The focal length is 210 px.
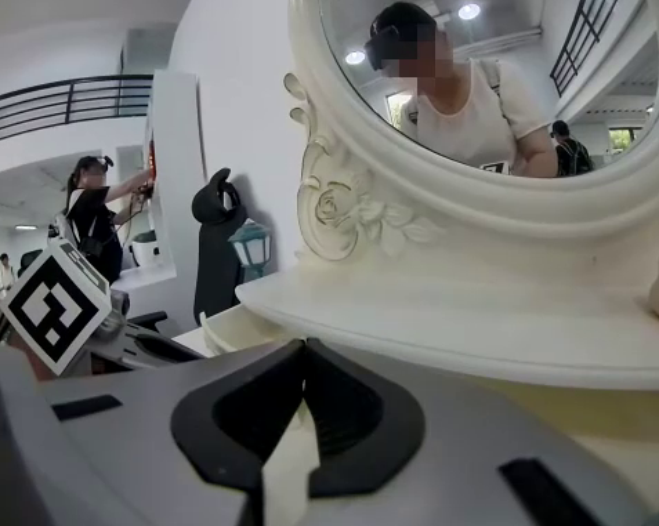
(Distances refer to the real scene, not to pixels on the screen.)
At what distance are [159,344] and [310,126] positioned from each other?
0.34 meters

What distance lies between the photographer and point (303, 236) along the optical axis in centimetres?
33.9

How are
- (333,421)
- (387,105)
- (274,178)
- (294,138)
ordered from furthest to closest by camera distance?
(274,178), (294,138), (387,105), (333,421)

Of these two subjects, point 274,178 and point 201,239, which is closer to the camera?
point 274,178

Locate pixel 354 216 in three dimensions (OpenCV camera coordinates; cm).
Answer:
(3.3, -6.0, 26.3)

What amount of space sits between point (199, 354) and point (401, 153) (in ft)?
1.01

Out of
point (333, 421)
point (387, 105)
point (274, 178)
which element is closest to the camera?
point (333, 421)

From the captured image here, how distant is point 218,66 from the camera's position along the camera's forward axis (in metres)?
0.62

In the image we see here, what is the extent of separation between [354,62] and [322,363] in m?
0.34

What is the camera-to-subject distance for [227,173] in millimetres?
583

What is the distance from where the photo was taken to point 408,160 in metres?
0.19

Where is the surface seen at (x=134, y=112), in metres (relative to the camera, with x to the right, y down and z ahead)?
(-3.011, -2.270, 1.913)

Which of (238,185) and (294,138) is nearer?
(294,138)

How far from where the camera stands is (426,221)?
21.4cm

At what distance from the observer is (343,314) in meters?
0.19

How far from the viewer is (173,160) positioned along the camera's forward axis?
0.81 meters

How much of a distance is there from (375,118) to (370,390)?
25.1cm

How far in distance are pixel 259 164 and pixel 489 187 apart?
1.944 ft

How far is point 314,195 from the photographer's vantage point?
0.996ft

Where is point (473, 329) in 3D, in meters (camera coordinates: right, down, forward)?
(0.105, 0.050, 0.137)

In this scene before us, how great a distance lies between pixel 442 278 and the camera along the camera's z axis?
0.22 metres

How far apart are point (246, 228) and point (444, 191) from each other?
302 mm
